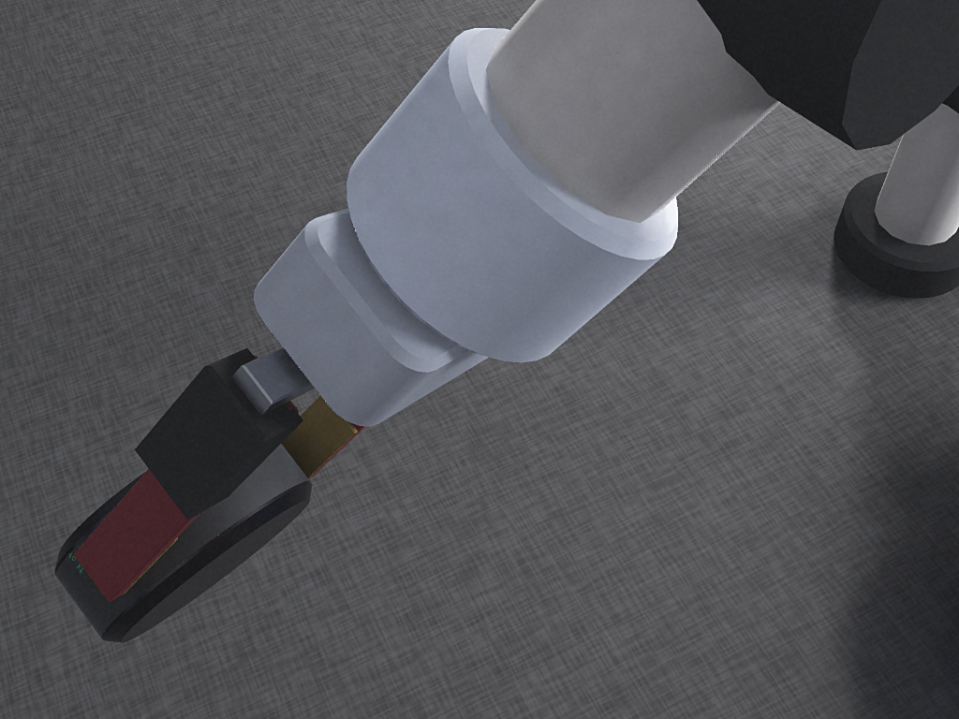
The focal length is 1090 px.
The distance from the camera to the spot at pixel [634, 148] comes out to 0.230 m.
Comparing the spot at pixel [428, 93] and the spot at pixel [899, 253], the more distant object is the spot at pixel [899, 253].
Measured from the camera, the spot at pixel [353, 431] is 0.381 m away.
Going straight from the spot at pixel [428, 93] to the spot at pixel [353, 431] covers 0.162 m.
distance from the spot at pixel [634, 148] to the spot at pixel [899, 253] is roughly 0.539 m
